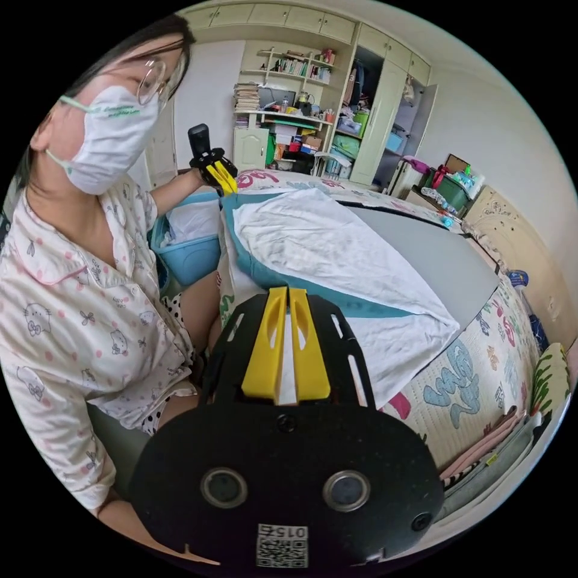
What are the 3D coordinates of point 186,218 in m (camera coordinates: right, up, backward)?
(-0.635, 0.462, -0.896)

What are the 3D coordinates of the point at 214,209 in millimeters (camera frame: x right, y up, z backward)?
(-480, 537, -967)

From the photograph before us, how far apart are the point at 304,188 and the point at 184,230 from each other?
700 mm

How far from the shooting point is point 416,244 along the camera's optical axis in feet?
1.612

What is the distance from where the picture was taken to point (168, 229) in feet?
2.941

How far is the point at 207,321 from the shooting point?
0.596 meters

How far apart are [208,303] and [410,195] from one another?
2.627m

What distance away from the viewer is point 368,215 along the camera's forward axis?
0.557m

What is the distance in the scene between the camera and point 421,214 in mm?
942

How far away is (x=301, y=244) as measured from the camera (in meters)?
0.363

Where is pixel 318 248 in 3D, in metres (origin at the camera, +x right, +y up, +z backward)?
(0.066, 0.099, -0.365)

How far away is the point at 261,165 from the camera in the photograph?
2163mm

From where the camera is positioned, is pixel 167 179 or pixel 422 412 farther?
pixel 167 179

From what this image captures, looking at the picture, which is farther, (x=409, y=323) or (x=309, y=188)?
(x=309, y=188)

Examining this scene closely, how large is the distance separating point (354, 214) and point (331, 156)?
2.015 metres

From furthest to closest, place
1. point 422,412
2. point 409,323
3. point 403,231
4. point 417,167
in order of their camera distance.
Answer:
point 417,167, point 403,231, point 409,323, point 422,412

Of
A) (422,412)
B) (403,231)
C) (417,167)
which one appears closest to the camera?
(422,412)

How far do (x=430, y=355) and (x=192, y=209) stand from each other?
1.322 metres

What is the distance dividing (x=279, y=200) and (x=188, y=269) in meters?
0.681

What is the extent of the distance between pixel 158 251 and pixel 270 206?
0.615 m

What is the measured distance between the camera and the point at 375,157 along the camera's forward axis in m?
2.183

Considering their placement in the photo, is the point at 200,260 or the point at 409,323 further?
the point at 200,260

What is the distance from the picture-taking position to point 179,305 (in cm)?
59.2
